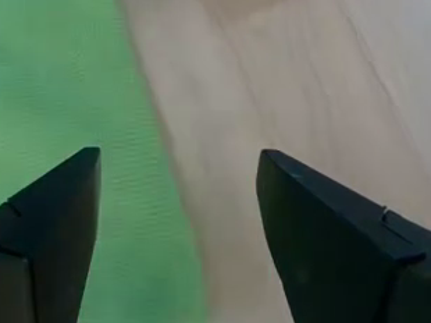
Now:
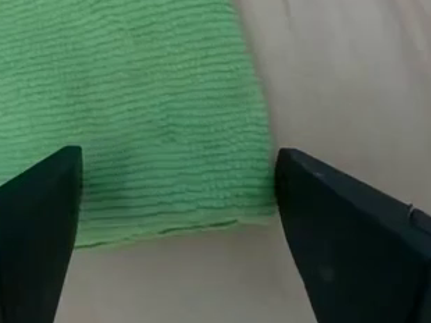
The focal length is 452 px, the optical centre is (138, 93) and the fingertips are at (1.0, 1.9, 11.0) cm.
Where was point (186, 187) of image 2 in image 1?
[142, 311]
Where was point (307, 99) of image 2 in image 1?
[223, 246]
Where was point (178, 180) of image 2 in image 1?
[137, 302]
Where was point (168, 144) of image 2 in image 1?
[128, 281]
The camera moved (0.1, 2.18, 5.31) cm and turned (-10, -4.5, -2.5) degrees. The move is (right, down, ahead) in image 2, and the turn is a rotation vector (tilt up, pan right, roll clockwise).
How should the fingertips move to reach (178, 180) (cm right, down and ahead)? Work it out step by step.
In image 1: (137, 302)
Lens distortion: small
Without the rotation = (137, 302) rotated by (10, 4.5, 2.5) degrees = (165, 213)
Disparity in y = 213 − 180 = 33 px
Pixels from centre = 213 − 93 = 120 px
Depth = (focal length × move down − pixels from centre × move ahead) ÷ disparity = (452 × 2.18 − 120 × 5.31) ÷ 33 = (985.36 − 637.2) ÷ 33 = 348.16 ÷ 33 = 10.6 cm
Right of the camera = (x − centre x) × depth ÷ focal length = (178 − 138) × 10.6 ÷ 452 = 0.9 cm
Down from the camera = (y − centre y) × depth ÷ focal length = (180 − 93) × 10.6 ÷ 452 = 2.0 cm
From the fingertips = (right, down, depth) − fingertips = (0.9, 2.0, 10.6) − (1.0, 1.9, 11.0) = (-0.1, 0.1, -0.4) cm
If I closed now, would that point be between the fingertips? yes
